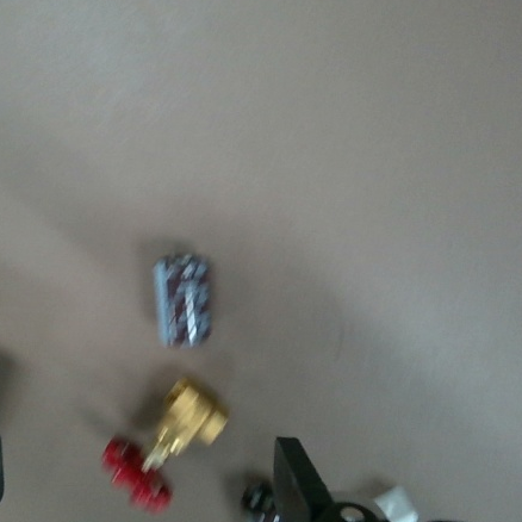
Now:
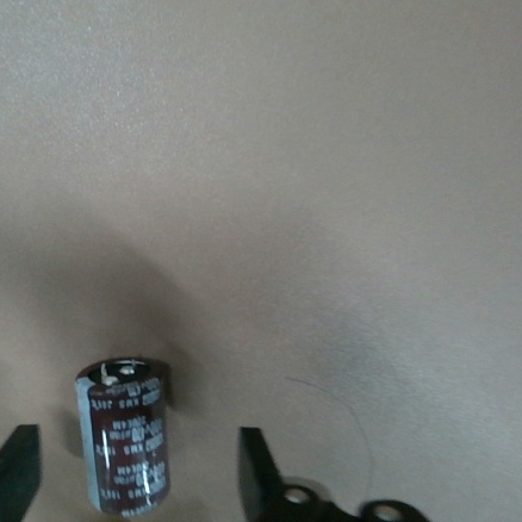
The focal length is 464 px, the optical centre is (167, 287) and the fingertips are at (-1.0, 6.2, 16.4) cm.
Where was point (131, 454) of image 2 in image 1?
[186, 306]
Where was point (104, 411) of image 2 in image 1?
[171, 281]
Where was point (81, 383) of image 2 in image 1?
[158, 267]
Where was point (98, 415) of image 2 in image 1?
[168, 283]
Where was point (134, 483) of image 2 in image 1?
[187, 326]
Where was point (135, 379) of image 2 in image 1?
[192, 260]
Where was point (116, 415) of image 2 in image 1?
[179, 283]
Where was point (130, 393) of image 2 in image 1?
[188, 268]
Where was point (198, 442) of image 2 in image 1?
[227, 312]
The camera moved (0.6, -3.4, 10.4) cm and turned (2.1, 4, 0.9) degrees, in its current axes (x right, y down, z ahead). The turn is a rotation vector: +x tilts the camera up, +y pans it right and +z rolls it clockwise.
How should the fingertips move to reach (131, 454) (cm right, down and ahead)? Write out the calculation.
In image 1: (186, 306)
Lens distortion: small
Without the rotation = (186, 306) rotated by (-2.1, -4, -0.9) degrees = (154, 323)
Parallax in y = 323 - 454 = -131 px
Pixels from centre = 323 - 287 = 36 px
Depth = (focal length * move down - pixels from centre * move ahead) / parallax = (464 * (-3.4) - 36 * 10.4) / (-131) = (-1577.6 - 374.4) / (-131) = -1952 / (-131) = 14.9 cm
Right of the camera = (x - centre x) * depth / focal length = (131 - 167) * 14.9 / 464 = -1.2 cm
Down from the camera = (y - centre y) * depth / focal length = (454 - 287) * 14.9 / 464 = 5.4 cm
Offset = (right, down, depth) - fingertips = (-1.2, 5.4, 14.9) - (-1.0, 6.2, 16.4) = (-0.2, -0.8, -1.5) cm
If I closed now, would that point be between the fingertips? yes
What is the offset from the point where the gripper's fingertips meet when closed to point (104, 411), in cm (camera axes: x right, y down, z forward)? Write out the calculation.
In image 1: (171, 281)
Lens distortion: small
Without the rotation = (171, 281) rotated by (-2.1, -4, -0.9) degrees = (139, 298)
Parallax in y = 298 - 411 = -113 px
Pixels from centre = 298 - 287 = 11 px
Depth = (focal length * move down - pixels from centre * move ahead) / parallax = (464 * (-3.4) - 11 * 10.4) / (-113) = (-1577.6 - 114.4) / (-113) = -1692 / (-113) = 15.0 cm
Right of the camera = (x - centre x) * depth / focal length = (104 - 167) * 15.0 / 464 = -2.0 cm
Down from the camera = (y - centre y) * depth / focal length = (411 - 287) * 15.0 / 464 = 4.0 cm
Offset = (right, down, depth) - fingertips = (-2.0, 4.0, 15.0) - (-1.0, 6.2, 16.4) = (-1.0, -2.2, -1.4) cm
If I closed now, would that point be between the fingertips? no
